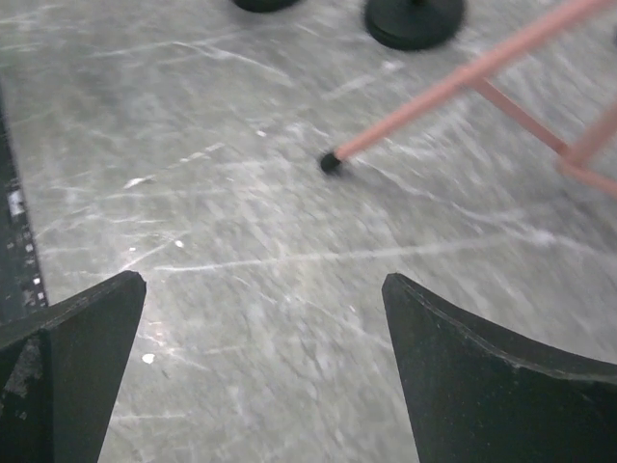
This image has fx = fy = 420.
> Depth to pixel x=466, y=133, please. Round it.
Roughly 43 cm from the viewpoint.
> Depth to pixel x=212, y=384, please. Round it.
Roughly 34 cm from the viewpoint.
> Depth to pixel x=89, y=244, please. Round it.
Roughly 39 cm from the viewpoint.
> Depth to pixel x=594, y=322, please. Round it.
Roughly 36 cm from the viewpoint.
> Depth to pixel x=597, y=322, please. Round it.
Roughly 36 cm from the viewpoint.
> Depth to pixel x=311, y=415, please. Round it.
Roughly 33 cm from the viewpoint.
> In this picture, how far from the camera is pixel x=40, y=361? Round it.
Maybe 8 cm.
